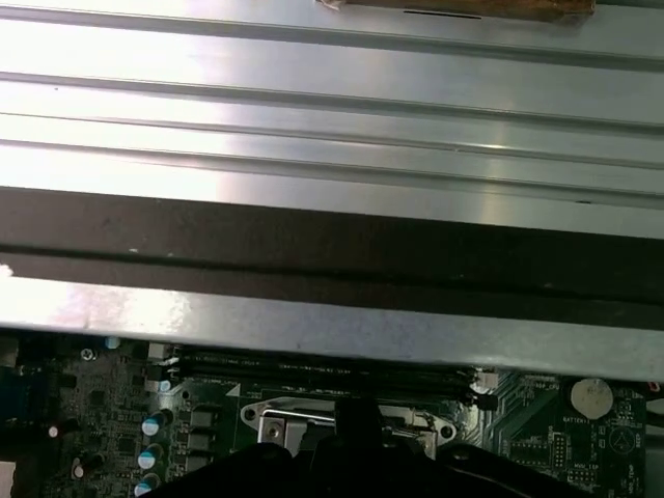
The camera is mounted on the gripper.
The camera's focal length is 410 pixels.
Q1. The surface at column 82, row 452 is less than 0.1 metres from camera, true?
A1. no

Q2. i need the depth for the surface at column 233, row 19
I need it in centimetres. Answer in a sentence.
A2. From the lens, the surface at column 233, row 19 is about 23.5 centimetres away.

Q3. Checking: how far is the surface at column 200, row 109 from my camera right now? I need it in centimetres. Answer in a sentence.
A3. The surface at column 200, row 109 sits 23.4 centimetres from the camera.

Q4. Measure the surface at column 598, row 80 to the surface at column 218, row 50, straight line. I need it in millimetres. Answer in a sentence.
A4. distance from the surface at column 598, row 80 to the surface at column 218, row 50 is roughly 218 millimetres

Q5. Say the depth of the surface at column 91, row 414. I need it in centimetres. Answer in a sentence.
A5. Measured from the camera, the surface at column 91, row 414 is 19.7 centimetres away.

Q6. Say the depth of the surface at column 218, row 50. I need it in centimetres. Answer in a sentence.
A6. Along the camera's viewing axis, the surface at column 218, row 50 is 23.5 centimetres out.

